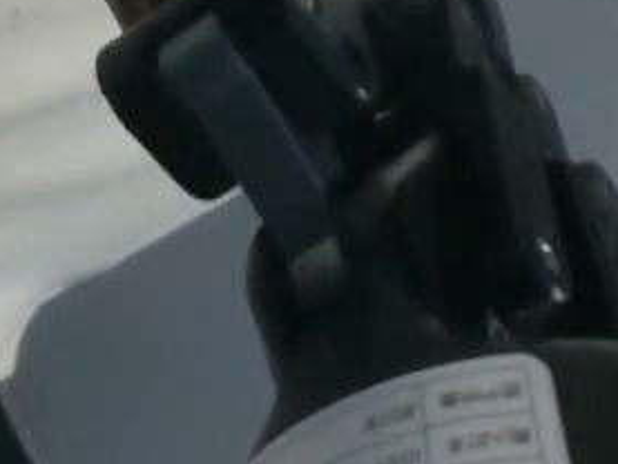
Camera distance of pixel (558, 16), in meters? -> Depth: 1.188 m.
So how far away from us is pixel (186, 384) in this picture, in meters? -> 1.364 m from the camera.
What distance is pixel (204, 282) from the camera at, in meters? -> The camera is 1.349 m from pixel (204, 282).
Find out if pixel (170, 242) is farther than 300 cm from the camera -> no
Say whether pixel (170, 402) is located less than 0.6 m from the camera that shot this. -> no
